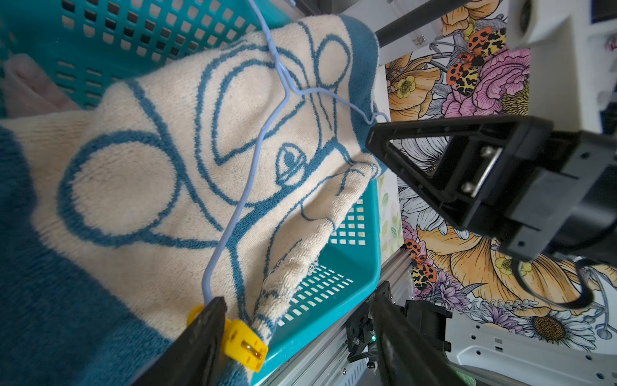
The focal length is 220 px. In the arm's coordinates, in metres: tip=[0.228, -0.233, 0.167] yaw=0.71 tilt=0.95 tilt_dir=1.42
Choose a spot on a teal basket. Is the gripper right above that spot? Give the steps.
Teal basket: at (95, 43)
Where the gripper would land: (226, 276)
Gap right in the picture ≈ -0.068 m
Gap up in the picture ≈ 0.160 m
Picture right, in the arm's axes = (cos(yaw), sin(yaw)) = (cos(0.71), sin(0.71)) = (0.758, 0.652)
Picture up, in the arm's axes = (-sin(yaw), cos(yaw)) = (-0.652, 0.758)
Move = gap right × picture right + gap up × picture up = -0.068 × (0.758, 0.652) + 0.160 × (-0.652, 0.758) = (-0.156, 0.077) m
Target = tip + move = (0.228, -0.233) + (-0.156, 0.077) = (0.072, -0.156) m
Distance to move = √((-0.156)² + 0.077²) = 0.174 m
Lined up (within 0.02 m)? 0.174 ≥ 0.02, so no
